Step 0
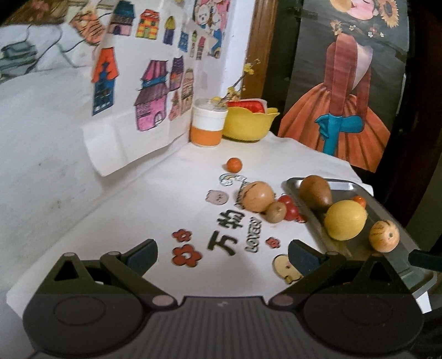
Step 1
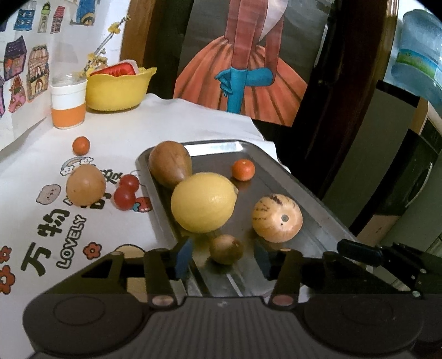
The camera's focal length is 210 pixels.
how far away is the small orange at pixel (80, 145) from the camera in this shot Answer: 10 in.
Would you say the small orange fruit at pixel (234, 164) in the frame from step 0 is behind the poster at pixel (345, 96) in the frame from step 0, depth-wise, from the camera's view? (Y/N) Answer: N.
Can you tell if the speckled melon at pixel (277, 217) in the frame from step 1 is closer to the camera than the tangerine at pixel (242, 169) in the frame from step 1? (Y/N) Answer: Y.
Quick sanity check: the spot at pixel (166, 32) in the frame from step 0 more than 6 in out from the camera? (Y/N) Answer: Y.
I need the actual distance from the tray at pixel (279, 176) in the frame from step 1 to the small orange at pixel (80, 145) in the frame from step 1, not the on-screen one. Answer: 12 in.
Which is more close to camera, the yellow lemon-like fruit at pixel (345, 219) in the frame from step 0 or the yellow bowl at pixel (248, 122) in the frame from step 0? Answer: The yellow lemon-like fruit.
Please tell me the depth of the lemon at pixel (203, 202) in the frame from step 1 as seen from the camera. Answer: 7 in.
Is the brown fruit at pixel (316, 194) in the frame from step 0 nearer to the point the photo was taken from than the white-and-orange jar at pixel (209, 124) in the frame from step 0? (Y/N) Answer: Y.
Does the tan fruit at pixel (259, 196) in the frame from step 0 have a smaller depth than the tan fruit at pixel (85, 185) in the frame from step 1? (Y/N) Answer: N.
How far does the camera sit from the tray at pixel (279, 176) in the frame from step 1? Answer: 12 in.
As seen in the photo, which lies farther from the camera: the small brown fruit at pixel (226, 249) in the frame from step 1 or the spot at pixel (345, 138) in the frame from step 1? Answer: The spot at pixel (345, 138) in the frame from step 1.
